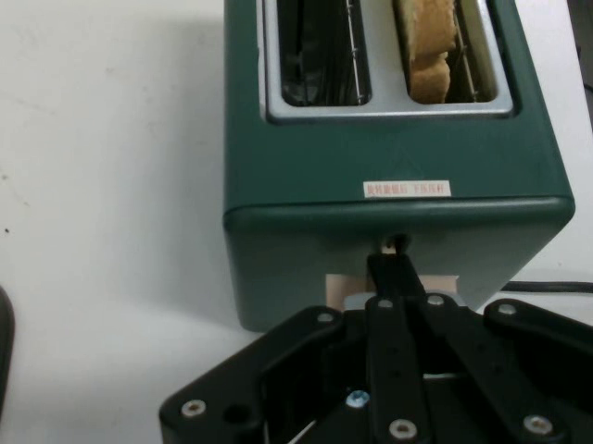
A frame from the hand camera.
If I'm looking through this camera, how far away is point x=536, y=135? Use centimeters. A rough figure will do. 21 cm
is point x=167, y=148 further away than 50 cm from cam nope
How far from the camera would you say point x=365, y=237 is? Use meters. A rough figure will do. 0.20 m
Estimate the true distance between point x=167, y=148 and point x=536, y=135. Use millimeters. 251 mm
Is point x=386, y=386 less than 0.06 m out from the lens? nope
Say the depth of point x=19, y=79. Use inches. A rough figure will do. 16 in
